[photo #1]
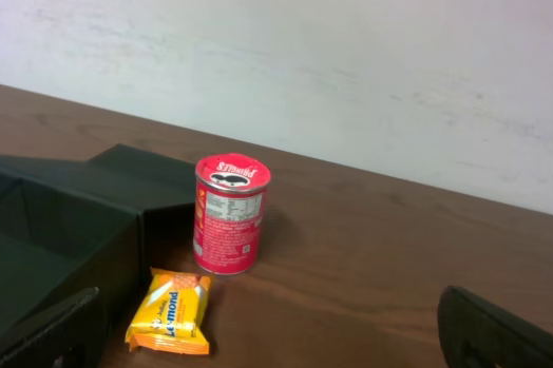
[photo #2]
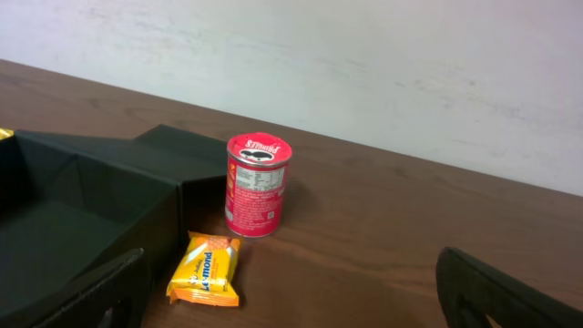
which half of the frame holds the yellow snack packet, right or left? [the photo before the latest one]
left
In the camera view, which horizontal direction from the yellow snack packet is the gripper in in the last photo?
right
